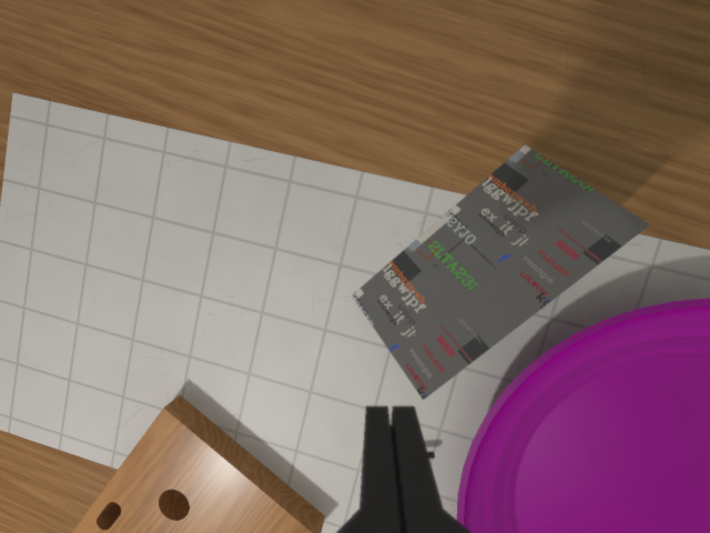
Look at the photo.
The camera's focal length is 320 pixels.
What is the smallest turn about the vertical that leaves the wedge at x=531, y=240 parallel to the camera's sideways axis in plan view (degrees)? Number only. 42
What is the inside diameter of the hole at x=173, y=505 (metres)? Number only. 0.020
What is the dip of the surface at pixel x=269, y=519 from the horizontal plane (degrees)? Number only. 0
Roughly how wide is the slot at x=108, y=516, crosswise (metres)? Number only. 0.010
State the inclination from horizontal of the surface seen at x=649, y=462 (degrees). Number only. 0
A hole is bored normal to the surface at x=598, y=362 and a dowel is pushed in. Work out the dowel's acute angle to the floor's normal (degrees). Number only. 21
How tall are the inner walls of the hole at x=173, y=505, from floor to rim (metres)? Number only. 0.011
